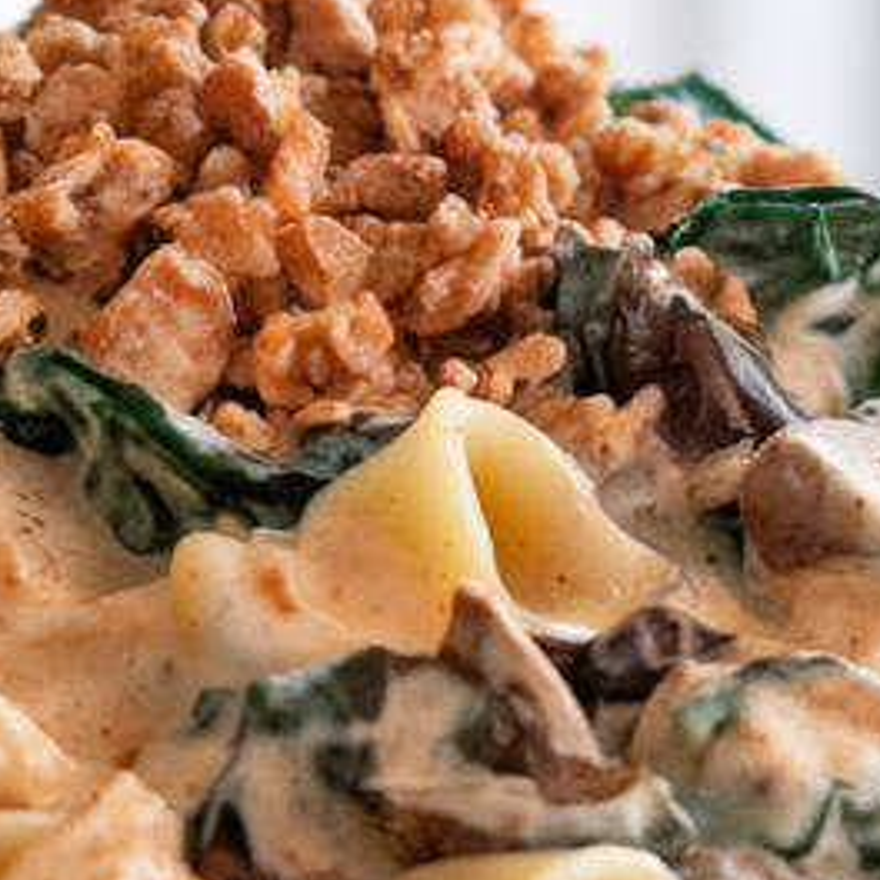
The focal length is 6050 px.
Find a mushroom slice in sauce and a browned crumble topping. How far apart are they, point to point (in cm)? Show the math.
Mushroom slice in sauce: at (408, 775), depth ≈ 53.7 cm
Browned crumble topping: at (238, 175), depth ≈ 59.0 cm
Offset in the image plane ≈ 5.5 cm
Depth offset = 59.0 − 53.7 = 5.3 cm
Distance = √(offset in the image plane² + depth offset²) = √(5.5² + 5.3²) = 7.6 cm
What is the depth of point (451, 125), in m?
0.59
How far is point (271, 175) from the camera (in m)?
0.59
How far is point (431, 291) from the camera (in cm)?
58.0
